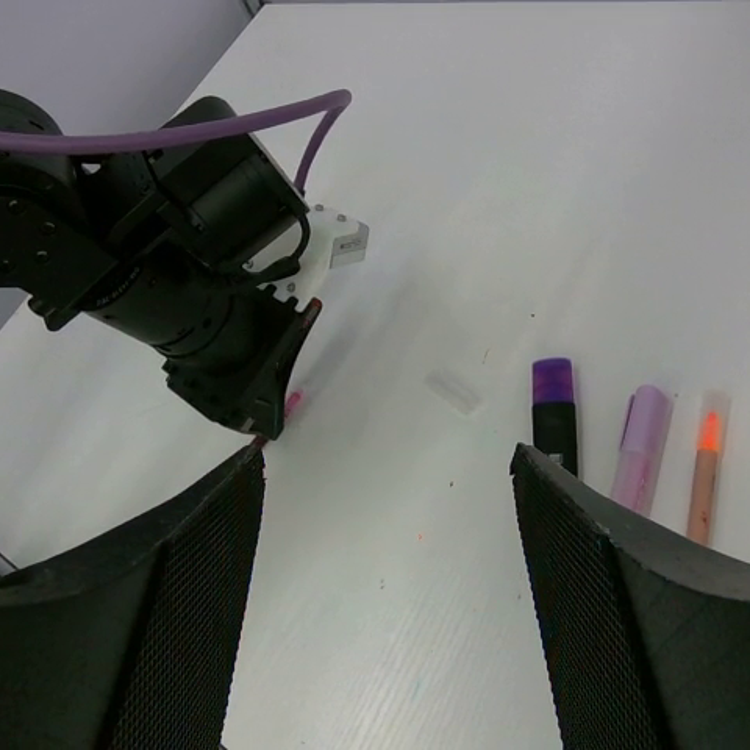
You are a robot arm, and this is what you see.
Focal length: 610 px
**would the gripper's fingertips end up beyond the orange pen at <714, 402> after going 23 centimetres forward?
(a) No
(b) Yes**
b

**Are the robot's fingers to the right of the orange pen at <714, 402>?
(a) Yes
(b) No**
b

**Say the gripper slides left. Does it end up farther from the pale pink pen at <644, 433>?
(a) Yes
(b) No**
a

